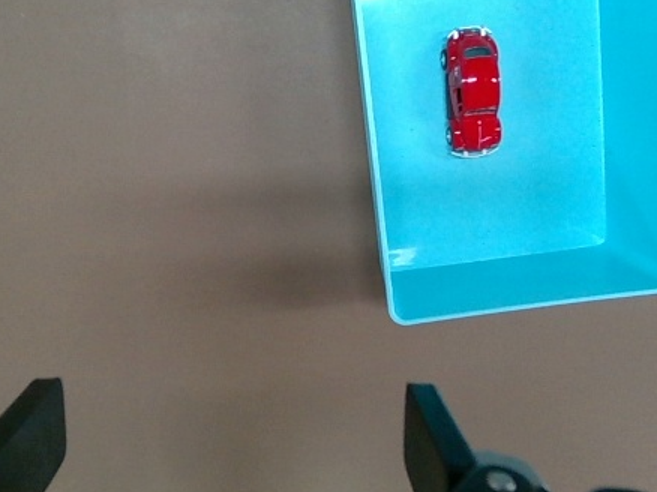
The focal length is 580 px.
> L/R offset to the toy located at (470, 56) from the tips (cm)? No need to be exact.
Right by 18 centimeters
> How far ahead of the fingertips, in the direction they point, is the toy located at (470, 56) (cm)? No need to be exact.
About 35 centimeters
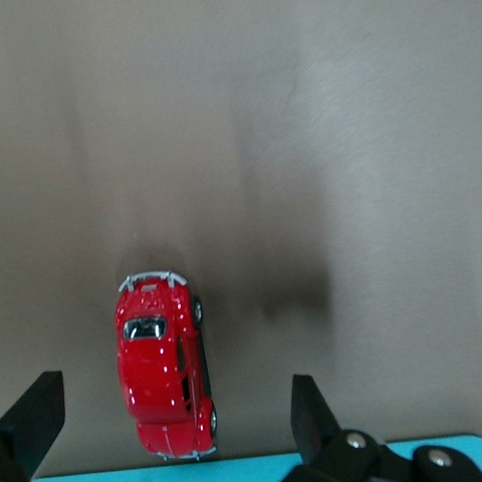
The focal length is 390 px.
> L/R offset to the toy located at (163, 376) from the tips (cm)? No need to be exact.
Left by 1 centimeter
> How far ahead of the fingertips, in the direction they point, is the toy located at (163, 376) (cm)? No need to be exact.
About 3 centimeters
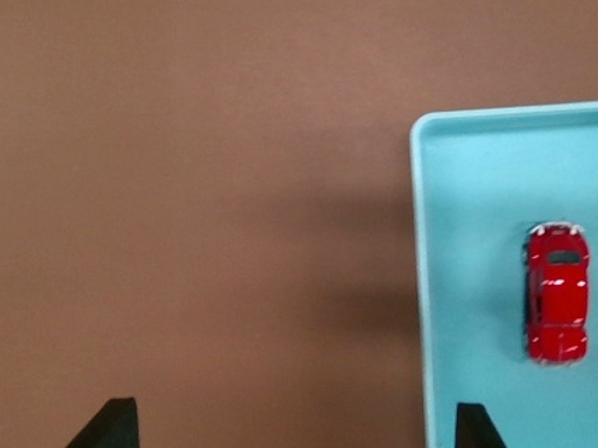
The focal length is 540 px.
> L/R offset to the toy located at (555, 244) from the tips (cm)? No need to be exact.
Right by 18 centimeters
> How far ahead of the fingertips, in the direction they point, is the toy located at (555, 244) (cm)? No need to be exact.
About 24 centimeters
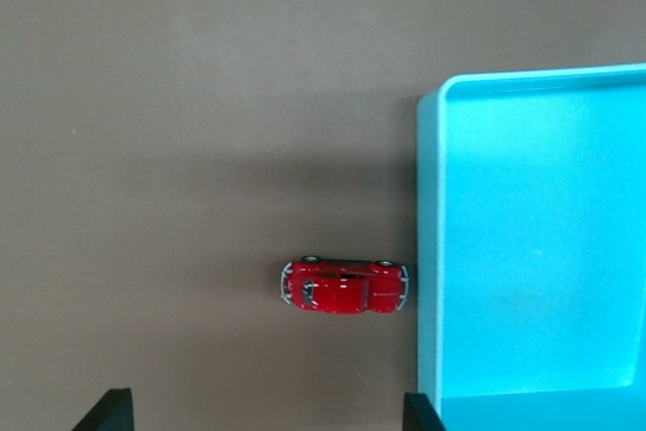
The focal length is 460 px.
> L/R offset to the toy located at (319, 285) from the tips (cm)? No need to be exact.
Right by 3 centimeters
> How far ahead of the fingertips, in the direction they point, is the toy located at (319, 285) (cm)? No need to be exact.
About 24 centimeters
